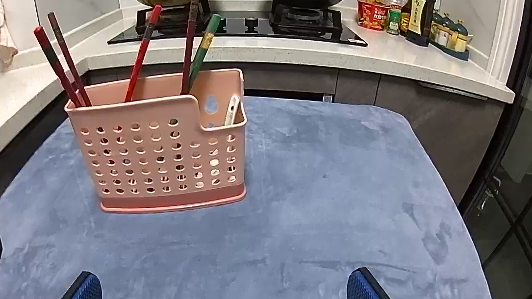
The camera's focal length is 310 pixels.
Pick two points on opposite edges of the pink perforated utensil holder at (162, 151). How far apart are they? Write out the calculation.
True size ≈ 16.2 cm
Opposite edges: (151, 76), (169, 211)
Apparent size = √((169 − 151)² + (211 − 76)²) = 136 px
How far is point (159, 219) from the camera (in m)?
0.36
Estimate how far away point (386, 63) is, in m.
0.66
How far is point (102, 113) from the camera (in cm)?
27.3
